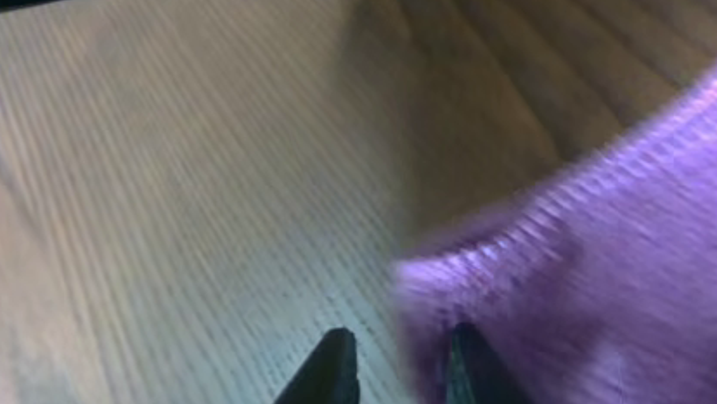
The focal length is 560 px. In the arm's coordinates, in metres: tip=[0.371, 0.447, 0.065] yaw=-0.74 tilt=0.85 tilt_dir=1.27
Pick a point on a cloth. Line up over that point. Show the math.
Cloth: pixel (702, 292)
Going straight down, the gripper lands at: (504, 362)
Error right in the picture ≈ 0.051 m
Error up in the picture ≈ 0.017 m
Picture right, in the arm's axes = (cos(yaw), sin(yaw)) = (cos(-0.74), sin(-0.74)) = (0.738, -0.674)
Picture up, in the arm's axes = (-sin(yaw), cos(yaw)) = (0.674, 0.738)
Move = error right × picture right + error up × picture up = 0.051 × (0.738, -0.674) + 0.017 × (0.674, 0.738) = (0.049, -0.022) m
Goal = tip + move = (0.371, 0.447) + (0.049, -0.022) = (0.420, 0.425) m
Length of the move = √(0.049² + (-0.022)²) = 0.054 m
Lined up before the move (within 0.02 m)? 0.054 ≥ 0.02, so no
